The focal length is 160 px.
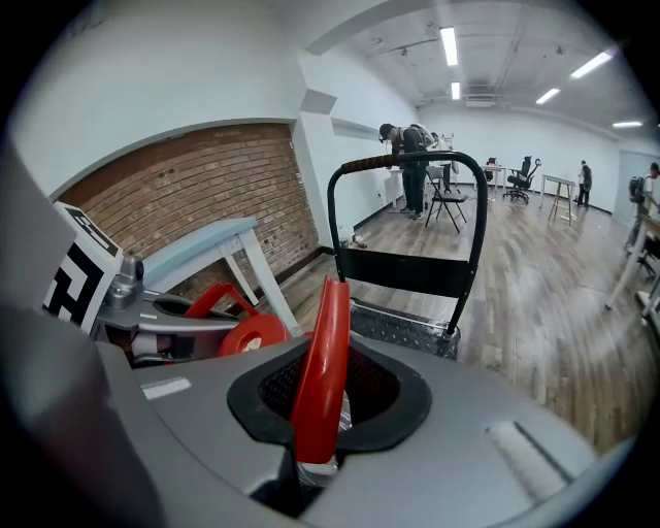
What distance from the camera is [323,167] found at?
1.331m

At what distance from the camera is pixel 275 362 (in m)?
0.061

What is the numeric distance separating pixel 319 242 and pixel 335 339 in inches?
66.69

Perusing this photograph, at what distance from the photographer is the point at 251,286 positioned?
120.1 cm

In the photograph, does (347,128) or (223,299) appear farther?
(347,128)

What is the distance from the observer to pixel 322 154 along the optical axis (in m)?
1.291

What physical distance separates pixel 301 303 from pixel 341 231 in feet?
2.665

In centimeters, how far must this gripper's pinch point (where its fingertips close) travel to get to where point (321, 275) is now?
130.5

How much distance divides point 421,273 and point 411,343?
30.8cm

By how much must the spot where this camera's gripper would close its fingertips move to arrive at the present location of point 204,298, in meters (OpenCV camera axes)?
(-0.120, -0.015, 0.021)

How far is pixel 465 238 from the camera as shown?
141.2 cm

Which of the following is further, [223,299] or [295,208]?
[295,208]

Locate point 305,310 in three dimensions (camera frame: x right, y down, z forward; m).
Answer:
(-0.187, 0.356, 1.066)

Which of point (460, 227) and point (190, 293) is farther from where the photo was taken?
point (460, 227)

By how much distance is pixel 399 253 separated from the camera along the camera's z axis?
146.8 centimetres

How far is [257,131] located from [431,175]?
190.2 centimetres

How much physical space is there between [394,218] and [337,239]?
82.98 inches

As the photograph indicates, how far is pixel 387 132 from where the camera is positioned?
1704 millimetres

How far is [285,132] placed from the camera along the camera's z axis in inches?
45.45

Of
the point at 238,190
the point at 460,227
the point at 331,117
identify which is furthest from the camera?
the point at 460,227

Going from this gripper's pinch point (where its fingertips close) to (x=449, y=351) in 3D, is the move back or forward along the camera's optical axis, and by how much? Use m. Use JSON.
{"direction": "forward", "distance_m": 0.356}

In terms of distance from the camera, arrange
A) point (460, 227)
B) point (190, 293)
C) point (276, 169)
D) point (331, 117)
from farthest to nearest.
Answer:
1. point (460, 227)
2. point (331, 117)
3. point (276, 169)
4. point (190, 293)

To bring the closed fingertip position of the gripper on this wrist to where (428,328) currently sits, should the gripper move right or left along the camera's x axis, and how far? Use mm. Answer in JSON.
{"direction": "right", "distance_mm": 415}

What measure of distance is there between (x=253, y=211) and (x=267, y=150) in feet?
1.806

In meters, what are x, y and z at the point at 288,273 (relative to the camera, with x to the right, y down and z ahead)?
(-0.427, 0.125, 1.472)

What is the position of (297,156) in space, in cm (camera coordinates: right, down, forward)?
(-32.8, -99.2, 129.0)

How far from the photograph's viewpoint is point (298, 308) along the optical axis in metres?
1.096
